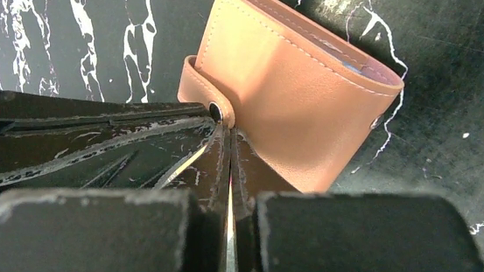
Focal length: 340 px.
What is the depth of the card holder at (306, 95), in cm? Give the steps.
True size ≈ 7.7 cm
Edges: (205, 28), (361, 142)
Apparent size = sqrt((361 - 205)^2 + (142 - 28)^2) = 193 px
Depth = focal length * true size / apparent size = 340 * 7.7 / 193 = 13.6 cm
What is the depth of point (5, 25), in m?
0.29
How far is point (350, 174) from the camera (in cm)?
14.4
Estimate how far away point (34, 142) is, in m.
0.11
